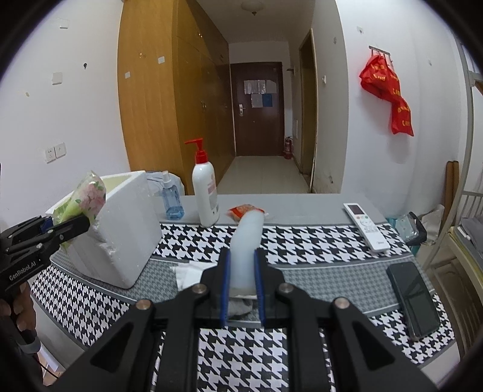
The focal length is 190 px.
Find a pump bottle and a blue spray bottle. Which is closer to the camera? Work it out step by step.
Pump bottle: at (205, 196), depth ≈ 39.3 cm
Blue spray bottle: at (172, 200), depth ≈ 44.7 cm
Comparison: 39.3 < 44.7
Closer: pump bottle
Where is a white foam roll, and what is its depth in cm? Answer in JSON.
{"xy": [246, 247], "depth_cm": 12.7}
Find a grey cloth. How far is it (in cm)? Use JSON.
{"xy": [240, 306], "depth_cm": 22.1}
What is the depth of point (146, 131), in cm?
133.4
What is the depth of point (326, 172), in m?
1.62
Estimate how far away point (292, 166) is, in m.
3.12
